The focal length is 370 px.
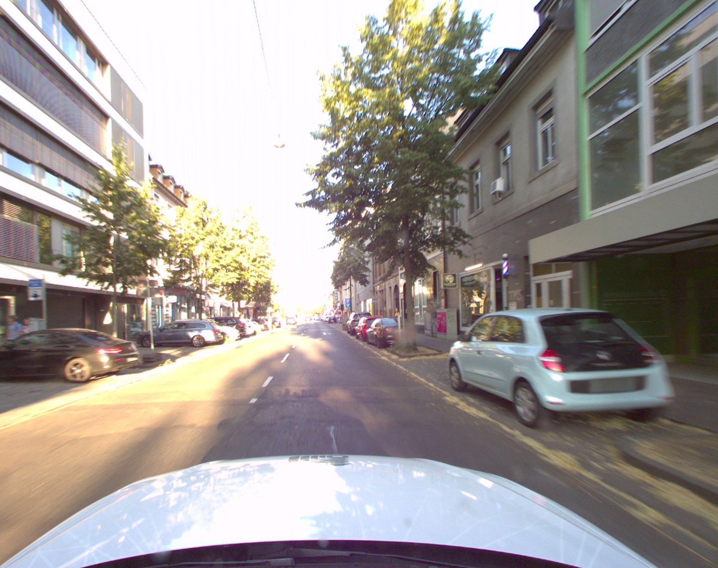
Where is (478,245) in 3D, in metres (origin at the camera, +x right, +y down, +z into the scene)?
(4.85, -1.55, 16.46)

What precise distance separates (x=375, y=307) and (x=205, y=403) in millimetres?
36485

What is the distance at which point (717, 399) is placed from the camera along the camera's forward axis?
603cm

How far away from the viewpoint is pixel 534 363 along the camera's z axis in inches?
197

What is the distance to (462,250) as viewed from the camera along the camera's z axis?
712 inches

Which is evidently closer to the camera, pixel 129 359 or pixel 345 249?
pixel 129 359

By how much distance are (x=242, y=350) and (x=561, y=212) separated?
14.0 m

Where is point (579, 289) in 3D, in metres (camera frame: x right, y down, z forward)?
(5.65, 0.18, 10.54)

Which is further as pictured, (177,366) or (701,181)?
(177,366)

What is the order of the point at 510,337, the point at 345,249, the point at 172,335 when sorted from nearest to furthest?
the point at 510,337 < the point at 172,335 < the point at 345,249

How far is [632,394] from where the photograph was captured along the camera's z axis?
491cm

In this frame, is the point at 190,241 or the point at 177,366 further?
the point at 190,241

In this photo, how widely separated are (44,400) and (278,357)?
7708 mm

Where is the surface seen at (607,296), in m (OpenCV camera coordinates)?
(5.97, 0.36, 9.92)

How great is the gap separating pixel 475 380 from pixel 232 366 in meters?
7.73

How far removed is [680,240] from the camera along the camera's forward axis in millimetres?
7694

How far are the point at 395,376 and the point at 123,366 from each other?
729 centimetres

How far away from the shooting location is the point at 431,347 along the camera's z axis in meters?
14.7

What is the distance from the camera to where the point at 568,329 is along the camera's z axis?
640 cm

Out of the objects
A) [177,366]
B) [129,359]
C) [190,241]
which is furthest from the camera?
[190,241]

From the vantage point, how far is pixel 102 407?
6.16 metres

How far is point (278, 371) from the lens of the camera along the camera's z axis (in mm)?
10035

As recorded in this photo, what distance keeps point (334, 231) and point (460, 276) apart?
7707 millimetres
